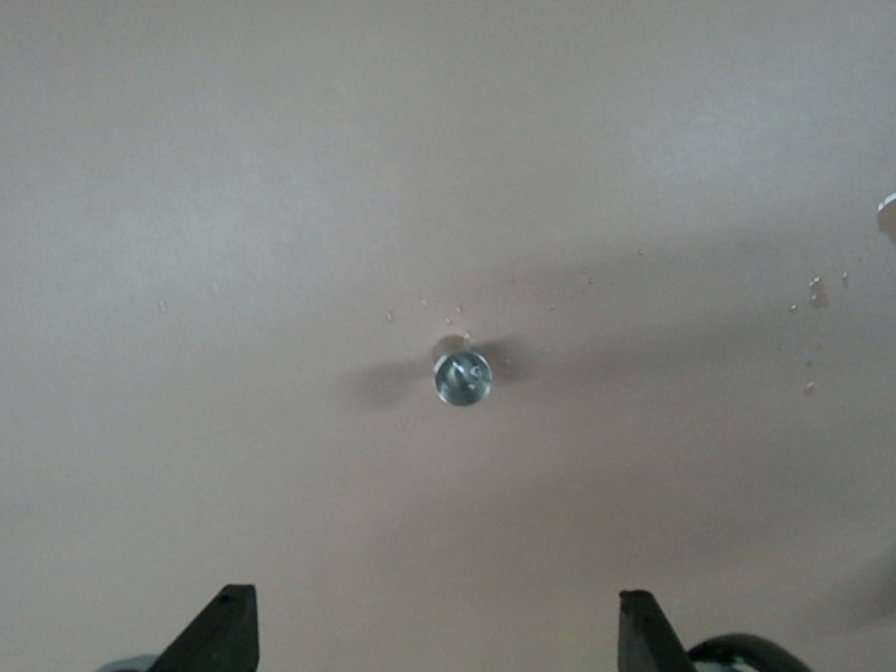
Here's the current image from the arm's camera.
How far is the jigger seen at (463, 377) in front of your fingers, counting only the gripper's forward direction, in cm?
35.3 centimetres or so.
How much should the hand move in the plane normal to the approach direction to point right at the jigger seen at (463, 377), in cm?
Shift 0.3 centimetres left and 4.0 centimetres up.
